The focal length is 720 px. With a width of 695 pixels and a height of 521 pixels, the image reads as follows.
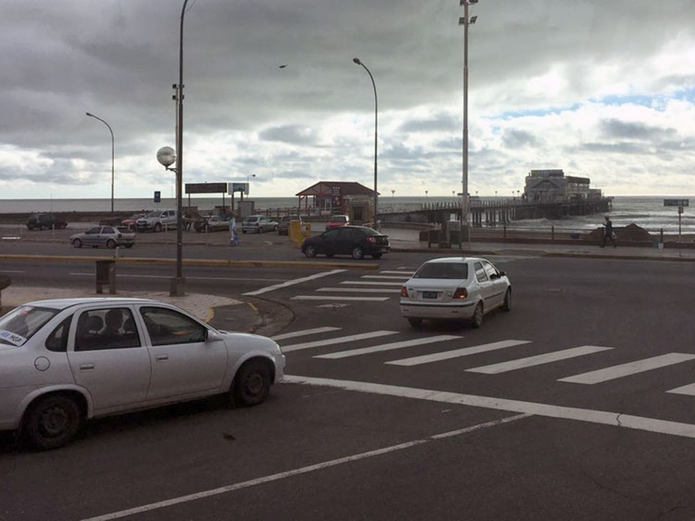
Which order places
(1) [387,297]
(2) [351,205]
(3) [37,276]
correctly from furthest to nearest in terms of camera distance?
(2) [351,205] → (3) [37,276] → (1) [387,297]

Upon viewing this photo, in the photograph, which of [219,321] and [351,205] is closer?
[219,321]

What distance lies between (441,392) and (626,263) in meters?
23.6

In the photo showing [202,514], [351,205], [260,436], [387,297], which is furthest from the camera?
[351,205]

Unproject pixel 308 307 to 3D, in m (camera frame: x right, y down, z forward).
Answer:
(-1.02, 1.25, 19.01)

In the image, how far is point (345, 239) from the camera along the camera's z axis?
33.0m

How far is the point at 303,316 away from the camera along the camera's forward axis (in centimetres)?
1767

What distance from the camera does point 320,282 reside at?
24.6 m

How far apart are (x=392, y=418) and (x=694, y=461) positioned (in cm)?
316

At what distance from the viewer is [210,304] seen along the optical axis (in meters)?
19.0

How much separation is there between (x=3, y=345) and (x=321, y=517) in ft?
12.8

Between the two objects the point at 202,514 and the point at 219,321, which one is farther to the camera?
the point at 219,321

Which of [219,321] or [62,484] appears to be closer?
[62,484]

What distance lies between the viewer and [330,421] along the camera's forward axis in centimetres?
815

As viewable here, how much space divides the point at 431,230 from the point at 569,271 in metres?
14.3

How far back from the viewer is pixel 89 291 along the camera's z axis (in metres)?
21.7

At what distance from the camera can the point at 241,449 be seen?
7.13 metres

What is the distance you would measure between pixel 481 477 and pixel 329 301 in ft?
45.9

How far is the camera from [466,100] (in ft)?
123

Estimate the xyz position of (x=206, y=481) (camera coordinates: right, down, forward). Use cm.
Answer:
(-122, 191, 619)

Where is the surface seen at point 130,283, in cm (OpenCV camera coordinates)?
(-737, 78, 2451)

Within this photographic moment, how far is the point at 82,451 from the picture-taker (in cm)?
715

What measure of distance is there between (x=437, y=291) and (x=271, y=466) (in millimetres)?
8675
